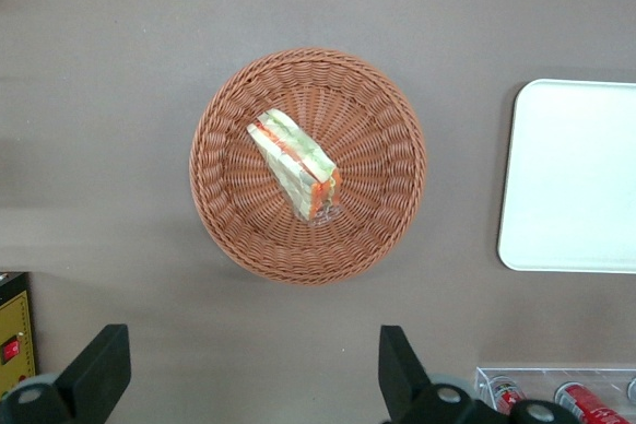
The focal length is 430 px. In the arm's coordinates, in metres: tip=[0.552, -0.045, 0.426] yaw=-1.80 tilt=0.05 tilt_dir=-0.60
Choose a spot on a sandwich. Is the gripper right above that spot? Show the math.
Sandwich: pixel (295, 163)
Spot straight below the gripper: (272, 199)
Gap right in the image ≈ 0.027 m
Gap up in the image ≈ 0.051 m
Image right, in the arm's axes = (cos(yaw), sin(yaw)) = (cos(-1.80), sin(-1.80)) = (-0.227, -0.974)
Image up, in the arm's axes = (-sin(yaw), cos(yaw)) = (0.974, -0.227)
Move = gap right × image right + gap up × image up = 0.027 × (-0.227, -0.974) + 0.051 × (0.974, -0.227) = (0.044, -0.038) m
Goal = tip + move = (0.552, -0.045) + (0.044, -0.038) = (0.596, -0.083) m
Length of the move = √(0.044² + (-0.038)²) = 0.058 m
Lined up (within 0.02 m)? 0.058 ≥ 0.02, so no
